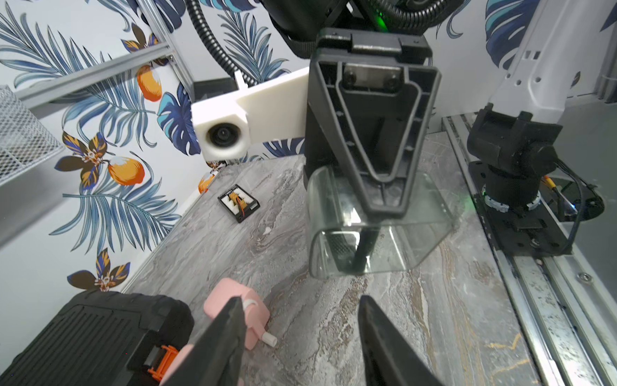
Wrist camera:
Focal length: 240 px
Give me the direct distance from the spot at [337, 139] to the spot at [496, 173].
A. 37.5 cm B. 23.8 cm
A.
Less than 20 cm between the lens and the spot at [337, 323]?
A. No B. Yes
A.
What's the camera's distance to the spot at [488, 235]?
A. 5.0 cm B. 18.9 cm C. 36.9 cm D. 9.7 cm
C.
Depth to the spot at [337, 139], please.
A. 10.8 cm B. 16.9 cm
A.
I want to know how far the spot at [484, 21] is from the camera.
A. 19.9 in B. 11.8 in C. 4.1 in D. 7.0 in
A.
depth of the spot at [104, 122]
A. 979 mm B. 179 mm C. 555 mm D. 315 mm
C.
